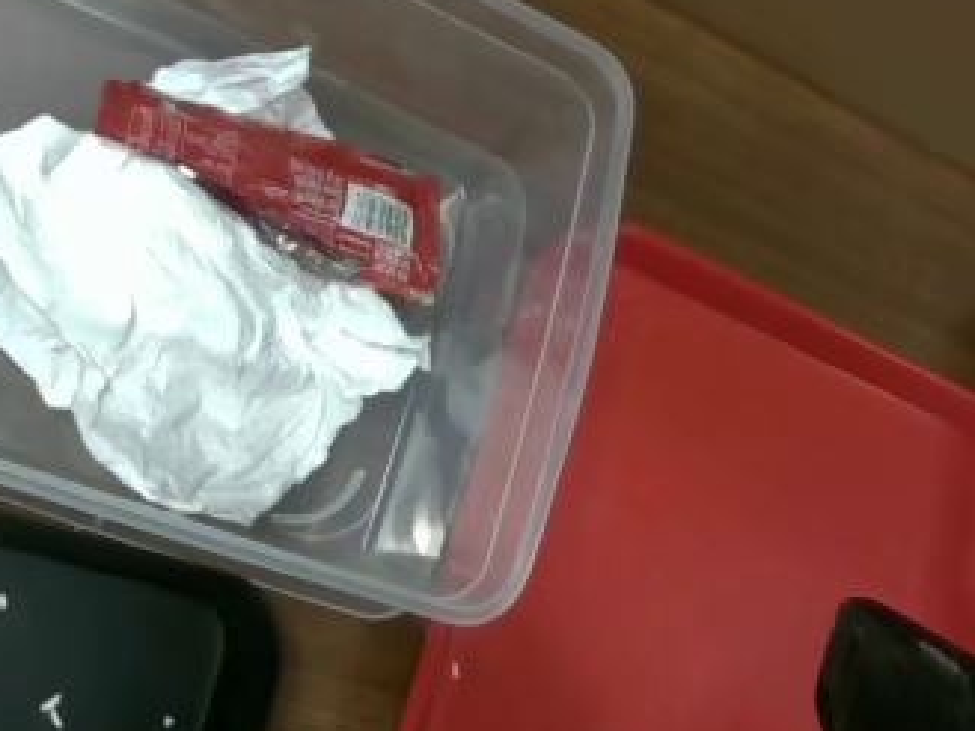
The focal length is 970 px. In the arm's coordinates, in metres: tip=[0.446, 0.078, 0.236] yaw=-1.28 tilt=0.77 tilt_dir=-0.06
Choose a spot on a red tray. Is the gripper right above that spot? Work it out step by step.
Red tray: pixel (798, 479)
Spot straight below the gripper: (118, 587)
Offset right in the picture ≈ 0.286 m
Offset up in the picture ≈ 0.046 m
Picture right, in the arm's axes = (cos(yaw), sin(yaw)) = (cos(-1.28), sin(-1.28)) = (0.287, -0.958)
Picture up, in the arm's axes = (-sin(yaw), cos(yaw)) = (0.958, 0.287)
Move = offset right × picture right + offset up × picture up = 0.286 × (0.287, -0.958) + 0.046 × (0.958, 0.287) = (0.126, -0.261) m
Goal = tip + move = (0.446, 0.078) + (0.126, -0.261) = (0.572, -0.183) m
Length of the move = √(0.126² + (-0.261)²) = 0.290 m
Lined up (within 0.02 m)? 0.290 ≥ 0.02, so no
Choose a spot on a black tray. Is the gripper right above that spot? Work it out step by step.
Black tray: pixel (132, 631)
Spot straight below the gripper: (118, 587)
Offset right in the picture ≈ 0.005 m
Offset up in the picture ≈ -0.014 m
Picture right, in the arm's axes = (cos(yaw), sin(yaw)) = (cos(-1.28), sin(-1.28)) = (0.287, -0.958)
Picture up, in the arm's axes = (-sin(yaw), cos(yaw)) = (0.958, 0.287)
Move = offset right × picture right + offset up × picture up = 0.005 × (0.287, -0.958) + (-0.014) × (0.958, 0.287) = (-0.012, -0.009) m
Goal = tip + move = (0.446, 0.078) + (-0.012, -0.009) = (0.434, 0.069) m
Length of the move = √((-0.012)² + (-0.009)²) = 0.015 m
Lined up (within 0.02 m)? 0.015 < 0.02, so yes
